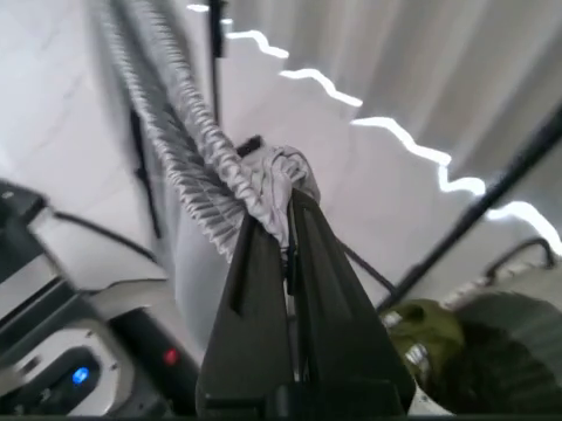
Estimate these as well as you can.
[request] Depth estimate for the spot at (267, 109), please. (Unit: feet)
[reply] Close to 5.1 feet.
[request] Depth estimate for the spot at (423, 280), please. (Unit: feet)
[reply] Close to 3.9 feet.
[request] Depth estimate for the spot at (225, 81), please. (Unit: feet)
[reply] Close to 5.3 feet.
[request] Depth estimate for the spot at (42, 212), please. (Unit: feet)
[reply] Close to 3.9 feet.
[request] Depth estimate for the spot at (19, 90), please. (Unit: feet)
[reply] Close to 4.8 feet.
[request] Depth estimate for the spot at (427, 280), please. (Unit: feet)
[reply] Close to 3.9 feet.
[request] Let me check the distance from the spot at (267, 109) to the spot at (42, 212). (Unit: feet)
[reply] Roughly 3.0 feet in a straight line.
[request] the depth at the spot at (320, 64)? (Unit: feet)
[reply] The depth is 5.4 feet.
